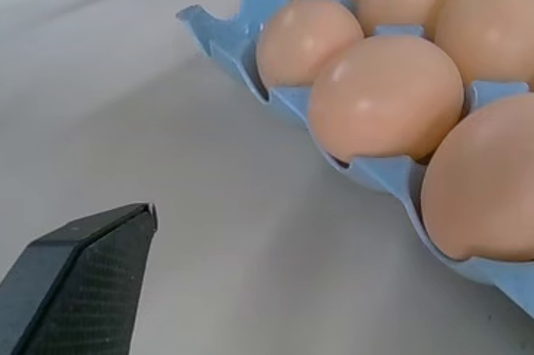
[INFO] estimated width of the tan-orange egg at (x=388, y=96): 44 mm
